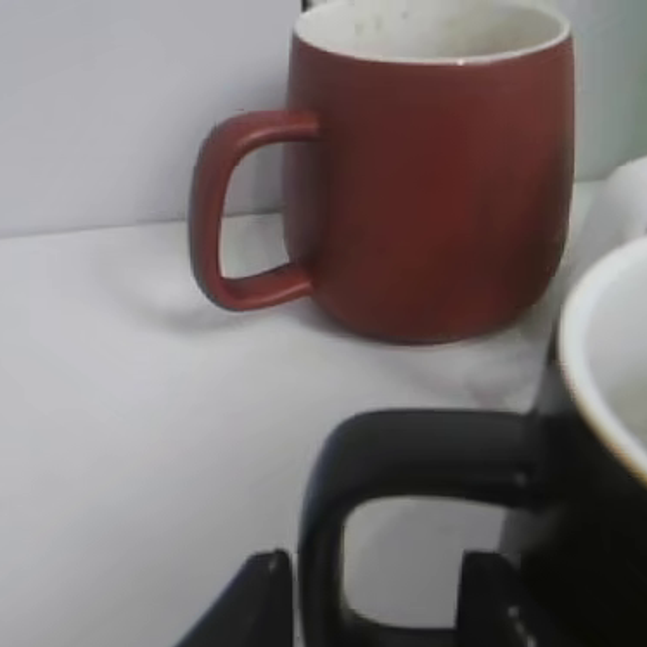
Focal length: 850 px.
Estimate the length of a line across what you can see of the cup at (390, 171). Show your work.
Physical size ≈ 10.6 cm
Opposite edges: (196, 171), (571, 171)
Size in the image = 571 − 196 = 375 px
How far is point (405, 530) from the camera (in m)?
0.194
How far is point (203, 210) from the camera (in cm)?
22.5
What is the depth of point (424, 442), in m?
0.111
